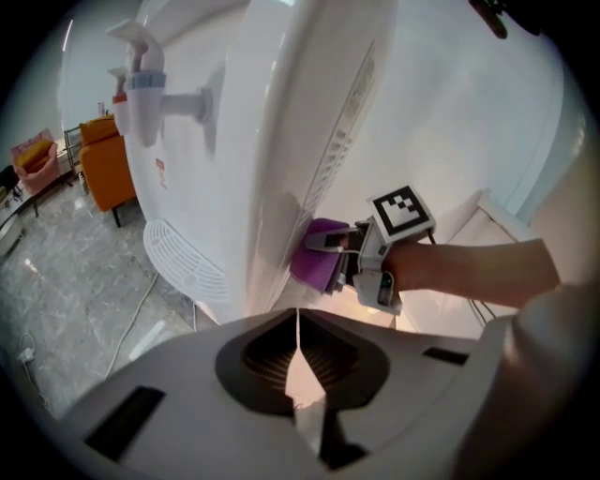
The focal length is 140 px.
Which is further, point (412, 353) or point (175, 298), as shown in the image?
point (175, 298)

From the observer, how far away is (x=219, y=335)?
66 mm

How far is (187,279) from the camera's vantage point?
0.177 metres

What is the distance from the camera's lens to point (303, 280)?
9.49 inches

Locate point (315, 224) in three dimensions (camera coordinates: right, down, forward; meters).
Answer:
(0.028, -0.028, 0.252)

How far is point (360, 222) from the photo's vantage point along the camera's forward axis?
0.615 feet

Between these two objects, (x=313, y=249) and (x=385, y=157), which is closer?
(x=313, y=249)

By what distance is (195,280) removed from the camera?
0.590ft

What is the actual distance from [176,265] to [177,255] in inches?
0.78

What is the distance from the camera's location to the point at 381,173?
0.440 metres

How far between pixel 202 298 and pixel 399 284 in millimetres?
269

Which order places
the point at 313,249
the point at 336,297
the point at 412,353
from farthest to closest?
the point at 336,297, the point at 313,249, the point at 412,353

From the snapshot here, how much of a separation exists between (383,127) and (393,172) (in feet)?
0.520

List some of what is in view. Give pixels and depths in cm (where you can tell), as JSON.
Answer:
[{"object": "orange armchair", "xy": [108, 159]}, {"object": "pale cable", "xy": [138, 309]}, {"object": "ribbed grille", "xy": [182, 259], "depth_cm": 19.2}, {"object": "water dispenser", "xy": [245, 142]}, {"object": "cloth", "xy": [315, 255], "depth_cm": 23.8}]

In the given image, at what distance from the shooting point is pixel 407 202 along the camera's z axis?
0.148 meters

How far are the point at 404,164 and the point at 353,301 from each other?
754 mm

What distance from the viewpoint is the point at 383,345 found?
0.177 ft

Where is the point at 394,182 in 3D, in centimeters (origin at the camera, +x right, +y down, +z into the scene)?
(34.3, -21.0, 43.6)
